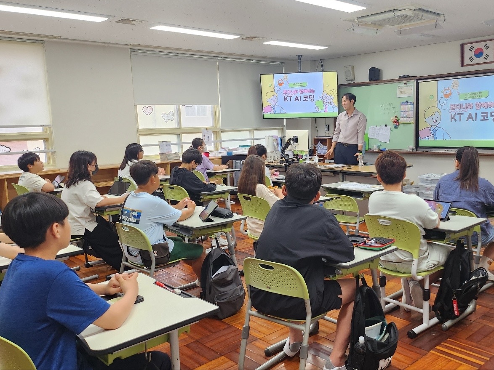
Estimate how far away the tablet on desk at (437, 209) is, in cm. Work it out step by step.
Opposite edges: (427, 203), (451, 203)
Real size ≈ 16.6 cm
Apparent size = 451 - 427 = 24 px
Focal length ≈ 430 px
Distance = focal length × real size / apparent size = 430 × 16.6 / 24 = 297.4 cm
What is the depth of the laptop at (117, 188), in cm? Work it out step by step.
Opposite edges: (122, 178), (113, 195)
Real size ≈ 19.6 cm
Apparent size = √((122 - 113)² + (195 - 178)²) = 19 px
Distance = focal length × real size / apparent size = 430 × 19.6 / 19 = 443.6 cm
